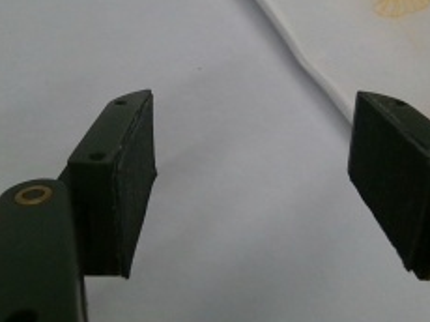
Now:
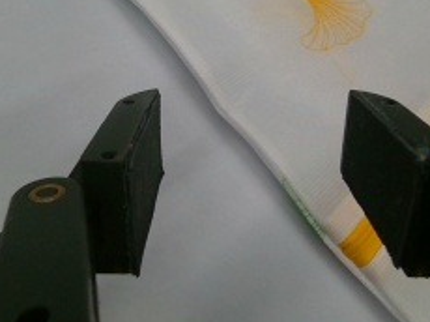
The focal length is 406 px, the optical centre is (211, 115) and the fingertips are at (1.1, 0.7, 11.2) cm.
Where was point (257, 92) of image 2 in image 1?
[335, 50]
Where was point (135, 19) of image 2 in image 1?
out of view
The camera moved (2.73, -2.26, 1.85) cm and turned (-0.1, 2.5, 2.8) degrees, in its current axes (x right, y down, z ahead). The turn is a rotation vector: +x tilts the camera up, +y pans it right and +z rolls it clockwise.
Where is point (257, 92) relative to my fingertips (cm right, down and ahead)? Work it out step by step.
In image 1: (335, 50)
Lens distortion: small
Corrected for the turn = (335, 50) rotated by (0.1, -2.5, -2.8) degrees = (313, 45)
Parallax in x = 313 - 257 = 56 px
Pixels from centre = 313 - 211 = 102 px
Depth = (focal length · move right - pixels from centre · move ahead) / parallax = (406 · 2.73 - 102 · 1.85) / 56 = (1108.38 - 188.7) / 56 = 919.68 / 56 = 16.4 cm
Right of the camera = (x - centre x) · depth / focal length = (257 - 211) · 16.4 / 406 = 1.9 cm
Down from the camera = (y - centre y) · depth / focal length = (92 - 115) · 16.4 / 406 = -0.9 cm
From the fingertips = (right, down, depth) - fingertips = (1.9, -0.9, 16.4) - (1.1, 0.7, 11.2) = (0.8, -1.6, 5.2) cm
Would the fingertips close on that exact spot? no
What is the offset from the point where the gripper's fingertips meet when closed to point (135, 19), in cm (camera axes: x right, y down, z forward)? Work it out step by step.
In image 1: out of view, so can't triangulate
Estimated depth ≈ 16.2 cm
Right of the camera = (x - centre x) · depth / focal length = (135 - 211) · 16.2 / 406 = -3.0 cm
Down from the camera = (y - centre y) · depth / focal length = (19 - 115) · 16.2 / 406 = -3.8 cm
From the fingertips = (right, down, depth) - fingertips = (-3.0, -3.8, 16.2) - (1.1, 0.7, 11.2) = (-4.1, -4.5, 5.0) cm
Would the fingertips close on that exact spot? no
